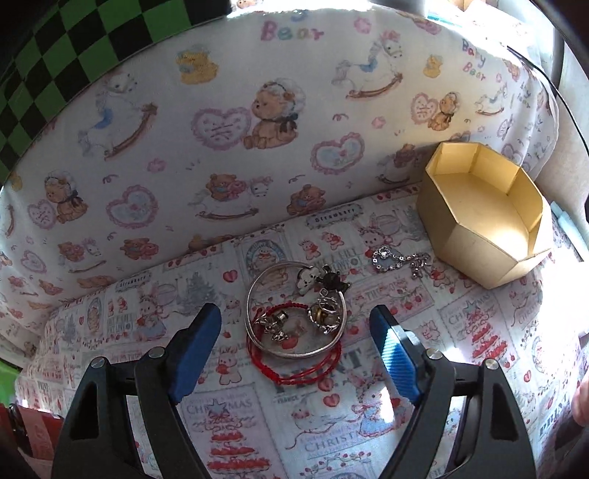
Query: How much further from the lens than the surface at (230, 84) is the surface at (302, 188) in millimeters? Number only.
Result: 69
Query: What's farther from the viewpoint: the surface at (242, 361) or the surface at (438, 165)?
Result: surface at (438, 165)
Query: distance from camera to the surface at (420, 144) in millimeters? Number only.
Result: 140
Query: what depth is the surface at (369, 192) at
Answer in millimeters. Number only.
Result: 171
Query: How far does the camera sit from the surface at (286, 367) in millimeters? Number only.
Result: 115
